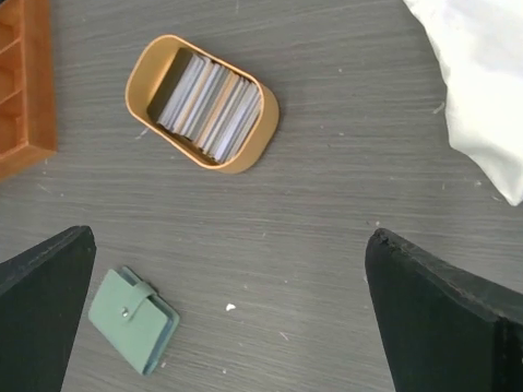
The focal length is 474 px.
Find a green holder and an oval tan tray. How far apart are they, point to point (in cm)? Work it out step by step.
Green holder: at (132, 319), depth: about 51.8 cm
Oval tan tray: at (261, 135), depth: about 46.4 cm
Difference across the image: about 24.1 cm
Depth difference = 51.8 - 46.4 = 5.4 cm
Distance = sqrt(difference across the image^2 + depth difference^2) = sqrt(24.1^2 + 5.4^2) = 24.7 cm
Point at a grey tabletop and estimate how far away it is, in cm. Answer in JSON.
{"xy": [346, 185], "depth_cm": 43.5}
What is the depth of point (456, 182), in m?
0.385
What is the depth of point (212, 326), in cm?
48.5
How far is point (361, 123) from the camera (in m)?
0.437
